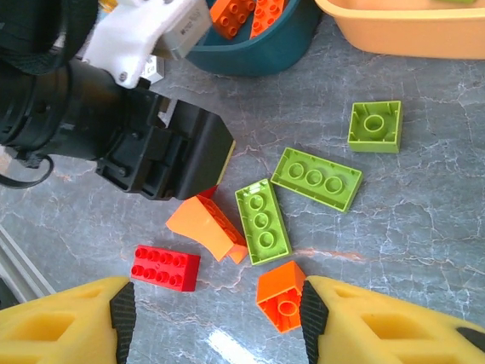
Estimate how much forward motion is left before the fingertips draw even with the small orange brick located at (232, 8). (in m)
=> Around 0.306 m forward.
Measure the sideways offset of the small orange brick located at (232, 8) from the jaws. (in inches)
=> About 0.6 in right.
